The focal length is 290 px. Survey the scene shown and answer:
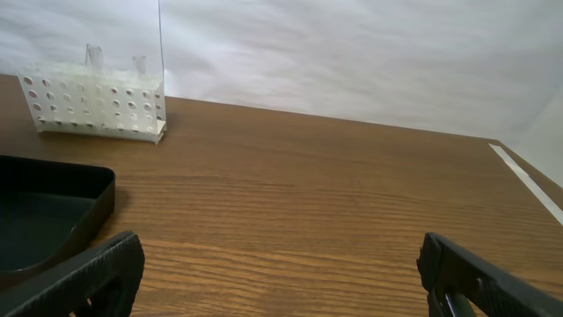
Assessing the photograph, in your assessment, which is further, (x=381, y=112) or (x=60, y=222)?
(x=381, y=112)

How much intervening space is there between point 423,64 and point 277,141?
13.72 inches

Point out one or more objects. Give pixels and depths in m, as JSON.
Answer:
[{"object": "rack", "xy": [95, 105], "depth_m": 0.415}]

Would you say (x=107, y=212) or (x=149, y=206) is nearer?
(x=107, y=212)

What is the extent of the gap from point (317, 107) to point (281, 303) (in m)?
0.457

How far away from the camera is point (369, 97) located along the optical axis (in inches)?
24.57

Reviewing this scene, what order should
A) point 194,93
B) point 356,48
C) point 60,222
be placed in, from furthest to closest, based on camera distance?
1. point 194,93
2. point 356,48
3. point 60,222

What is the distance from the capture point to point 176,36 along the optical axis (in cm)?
54.6

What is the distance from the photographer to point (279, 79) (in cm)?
60.0

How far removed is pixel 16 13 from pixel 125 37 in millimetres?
185

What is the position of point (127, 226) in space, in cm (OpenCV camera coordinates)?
(-16.6, 7.0, 30.6)

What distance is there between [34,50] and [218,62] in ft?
1.159

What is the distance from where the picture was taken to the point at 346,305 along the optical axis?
0.269 m

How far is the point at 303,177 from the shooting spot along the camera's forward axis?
0.434 meters

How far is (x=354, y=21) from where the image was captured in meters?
0.541

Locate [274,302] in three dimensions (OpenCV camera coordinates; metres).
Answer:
(-0.006, 0.128, 0.260)

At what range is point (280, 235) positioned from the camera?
328mm

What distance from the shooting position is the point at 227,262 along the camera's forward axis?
287mm
